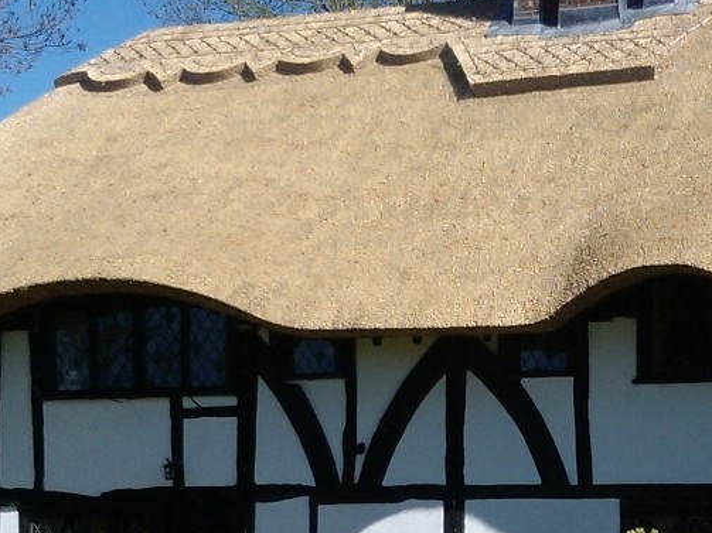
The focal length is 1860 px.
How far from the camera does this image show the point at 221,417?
1769cm

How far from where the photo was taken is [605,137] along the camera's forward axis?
56.5 feet

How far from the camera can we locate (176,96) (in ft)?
68.6

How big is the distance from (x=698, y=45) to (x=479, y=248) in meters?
3.64

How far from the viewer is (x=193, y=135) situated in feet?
64.9

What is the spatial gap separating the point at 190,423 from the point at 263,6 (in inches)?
710

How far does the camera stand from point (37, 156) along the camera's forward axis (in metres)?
20.5

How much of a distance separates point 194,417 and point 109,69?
5558mm

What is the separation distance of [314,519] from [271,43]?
250 inches

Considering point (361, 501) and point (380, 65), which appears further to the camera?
point (380, 65)

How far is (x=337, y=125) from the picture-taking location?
19.1 metres

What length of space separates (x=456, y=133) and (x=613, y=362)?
3282mm

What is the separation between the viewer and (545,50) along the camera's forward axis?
61.6 ft

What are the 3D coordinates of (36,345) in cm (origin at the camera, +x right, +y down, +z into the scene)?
(-313, 78, 1868)

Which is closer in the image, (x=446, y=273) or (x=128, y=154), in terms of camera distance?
(x=446, y=273)

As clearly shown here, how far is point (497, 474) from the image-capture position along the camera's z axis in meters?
16.4

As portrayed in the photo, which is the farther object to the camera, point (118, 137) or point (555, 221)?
point (118, 137)

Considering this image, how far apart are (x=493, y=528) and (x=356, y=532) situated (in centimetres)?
134

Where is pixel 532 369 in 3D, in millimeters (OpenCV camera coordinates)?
(1568, 915, 16388)

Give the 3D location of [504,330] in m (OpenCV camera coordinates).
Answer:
(1.24, 0.53, 15.47)

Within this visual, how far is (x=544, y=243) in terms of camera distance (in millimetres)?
15951
